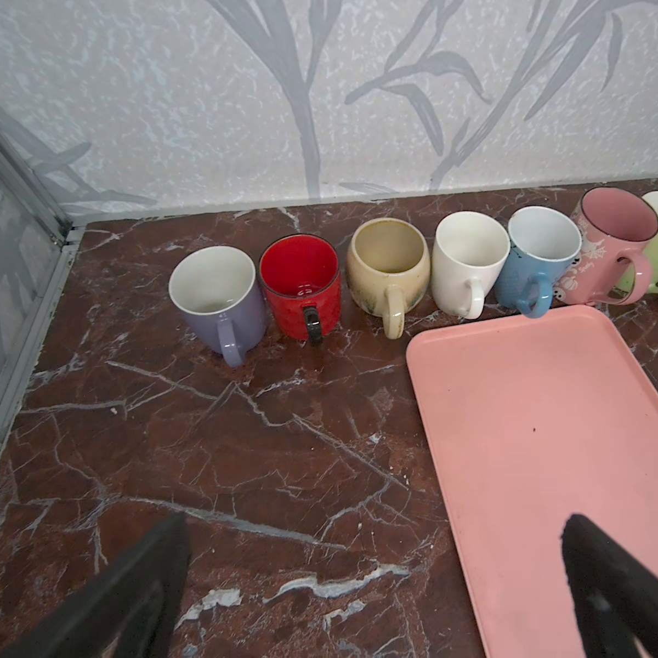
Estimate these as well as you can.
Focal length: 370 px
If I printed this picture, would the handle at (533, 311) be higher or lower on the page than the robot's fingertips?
In the picture, the handle at (533, 311) appears higher than the robot's fingertips.
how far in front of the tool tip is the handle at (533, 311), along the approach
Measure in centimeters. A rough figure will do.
About 31 centimeters.
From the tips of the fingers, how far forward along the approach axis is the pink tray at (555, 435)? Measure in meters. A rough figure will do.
Around 0.24 meters to go.
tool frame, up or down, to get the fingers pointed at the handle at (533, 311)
In the gripper's frame, the vertical direction toward the handle at (533, 311) is down.
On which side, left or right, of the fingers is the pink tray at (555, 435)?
Confirmed: right.
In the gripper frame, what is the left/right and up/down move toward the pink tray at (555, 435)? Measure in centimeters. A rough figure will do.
Go 19 centimeters to the right and 19 centimeters down.
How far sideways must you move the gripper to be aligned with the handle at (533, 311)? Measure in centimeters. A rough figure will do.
My estimate is 17 centimeters to the right.
